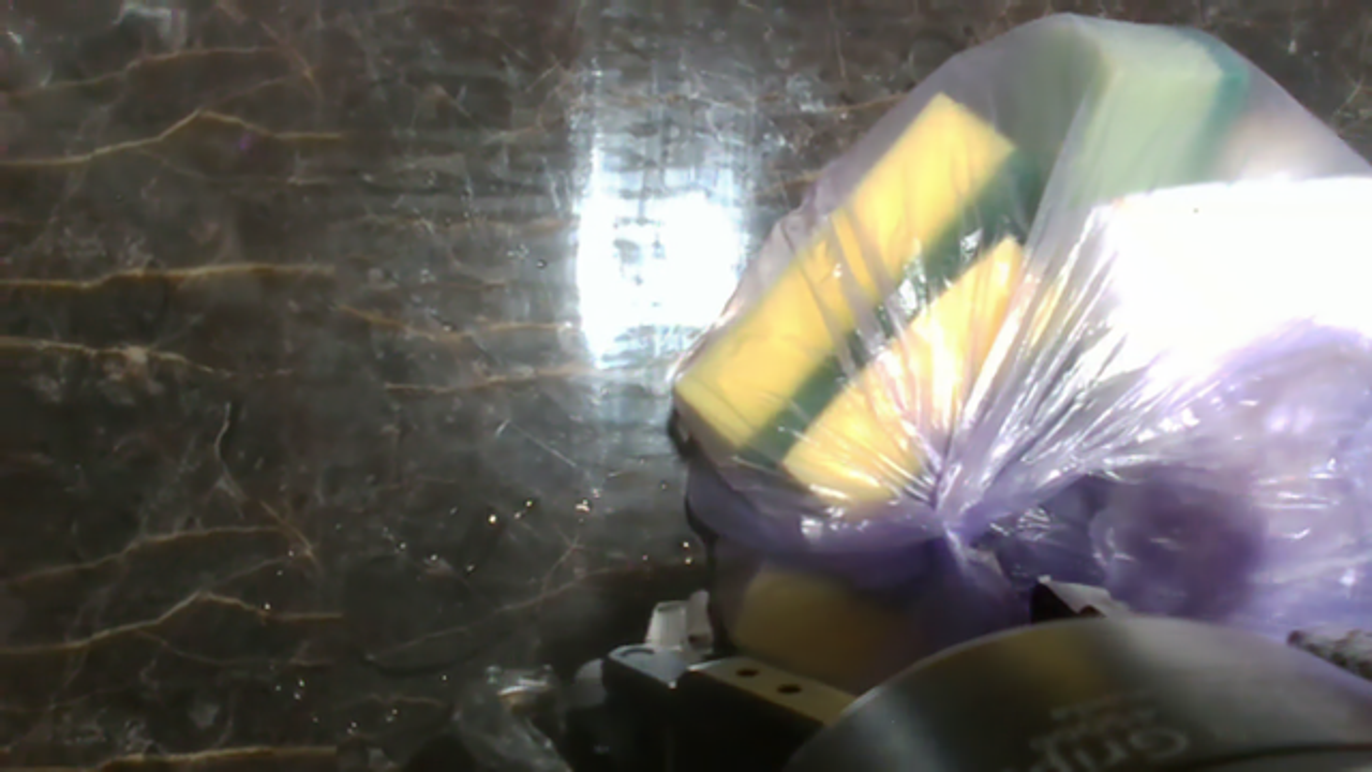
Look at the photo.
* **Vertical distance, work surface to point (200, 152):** 0.000 metres.
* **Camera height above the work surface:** 0.306 metres.
